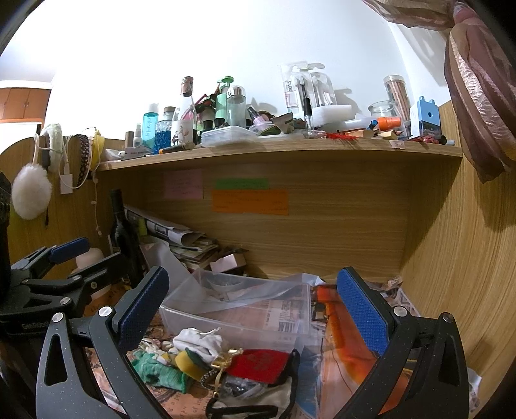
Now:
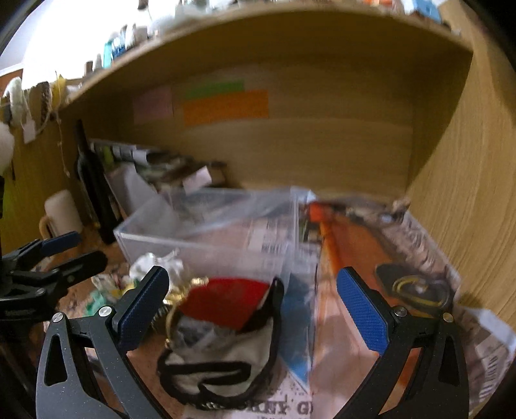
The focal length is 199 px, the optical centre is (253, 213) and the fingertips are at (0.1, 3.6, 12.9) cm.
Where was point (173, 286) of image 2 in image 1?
[217, 354]
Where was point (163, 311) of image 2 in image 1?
[213, 373]
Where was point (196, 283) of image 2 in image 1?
[233, 352]
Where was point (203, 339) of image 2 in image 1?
[247, 391]
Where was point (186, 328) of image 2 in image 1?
[233, 384]
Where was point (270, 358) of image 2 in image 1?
[290, 403]
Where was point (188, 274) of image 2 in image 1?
[225, 345]
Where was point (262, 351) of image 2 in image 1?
[284, 398]
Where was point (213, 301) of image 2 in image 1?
[250, 365]
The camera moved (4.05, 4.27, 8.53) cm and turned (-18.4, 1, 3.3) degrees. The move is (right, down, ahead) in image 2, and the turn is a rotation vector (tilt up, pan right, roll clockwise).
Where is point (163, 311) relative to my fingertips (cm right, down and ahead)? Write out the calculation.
Same point in image 1: (213, 373)
Lens distortion: too large to triangulate
Estimated depth ≈ 16.6 cm
Right of the camera ≈ -8.9 cm
Down from the camera ≈ 9.7 cm
From the fingertips = (right, down, depth) - fingertips = (-8.9, 9.7, 16.6) - (0.1, 3.6, 12.9) = (-9.0, 6.1, 3.7) cm
Would the fingertips close on that exact spot? no
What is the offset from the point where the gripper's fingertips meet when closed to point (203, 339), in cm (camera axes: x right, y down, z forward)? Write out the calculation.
Same point in image 1: (247, 391)
Lens distortion: too large to triangulate
Estimated depth ≈ 14.6 cm
Right of the camera ≈ -4.4 cm
Down from the camera ≈ 11.1 cm
From the fingertips = (right, down, depth) - fingertips = (-4.4, 11.1, 14.6) - (0.1, 3.6, 12.9) = (-4.5, 7.5, 1.7) cm
Would the fingertips close on that exact spot? no
